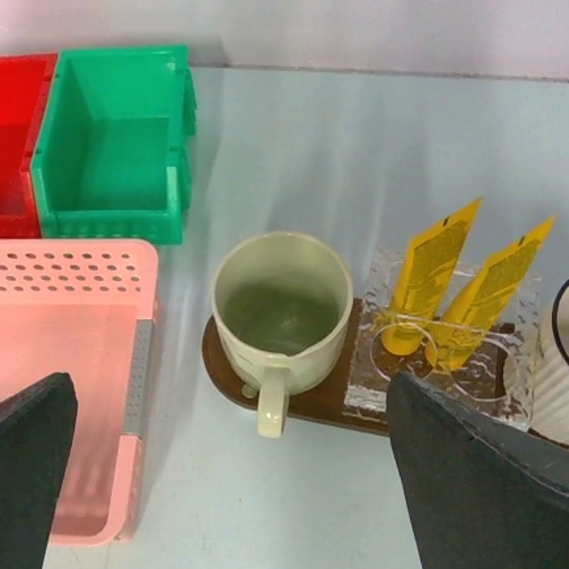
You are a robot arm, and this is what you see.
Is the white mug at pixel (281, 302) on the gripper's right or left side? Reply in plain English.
For alignment with the white mug at pixel (281, 302), the direction of travel is right.

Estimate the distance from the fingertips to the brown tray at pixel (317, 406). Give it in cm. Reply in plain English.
Straight-line range from the fingertips to the brown tray at pixel (317, 406): 26.3 cm.

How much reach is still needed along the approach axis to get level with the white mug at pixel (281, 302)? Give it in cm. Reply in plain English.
Moving straight along its axis, the tool tip reaches the level of the white mug at pixel (281, 302) after 19.6 cm.

